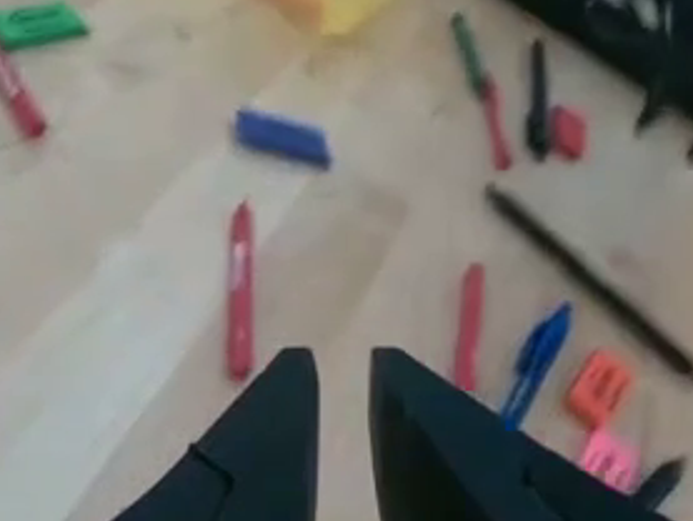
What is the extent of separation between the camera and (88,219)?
30.9 centimetres

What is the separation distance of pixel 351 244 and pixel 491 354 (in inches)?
3.10

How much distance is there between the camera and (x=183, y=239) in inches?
12.81

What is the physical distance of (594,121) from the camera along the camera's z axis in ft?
1.815

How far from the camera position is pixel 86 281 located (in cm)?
29.1

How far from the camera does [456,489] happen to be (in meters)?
0.073

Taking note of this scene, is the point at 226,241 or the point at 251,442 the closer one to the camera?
the point at 251,442

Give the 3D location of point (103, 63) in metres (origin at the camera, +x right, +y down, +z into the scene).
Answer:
(-0.115, -0.092, 0.371)

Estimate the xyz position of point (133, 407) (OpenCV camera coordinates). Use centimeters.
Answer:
(-7.2, 4.9, 26.8)

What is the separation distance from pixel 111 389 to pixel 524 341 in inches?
7.69

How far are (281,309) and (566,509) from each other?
10.40 inches

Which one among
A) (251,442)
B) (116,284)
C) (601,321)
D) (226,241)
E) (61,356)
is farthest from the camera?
(601,321)

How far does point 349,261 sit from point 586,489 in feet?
0.961

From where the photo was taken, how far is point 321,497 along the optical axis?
0.921 feet

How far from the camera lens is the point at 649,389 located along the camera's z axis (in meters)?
0.400

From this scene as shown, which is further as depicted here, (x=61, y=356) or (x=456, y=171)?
(x=456, y=171)

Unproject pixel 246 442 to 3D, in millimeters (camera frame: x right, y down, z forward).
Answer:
(-10, 17, 76)

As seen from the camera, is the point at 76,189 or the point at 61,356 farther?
the point at 76,189

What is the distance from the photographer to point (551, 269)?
1.397 ft

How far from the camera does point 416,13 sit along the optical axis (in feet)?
1.770

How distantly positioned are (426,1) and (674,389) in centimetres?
30.2

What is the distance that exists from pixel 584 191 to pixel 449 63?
0.379 feet

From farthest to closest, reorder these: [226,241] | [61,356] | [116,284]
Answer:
[226,241]
[116,284]
[61,356]
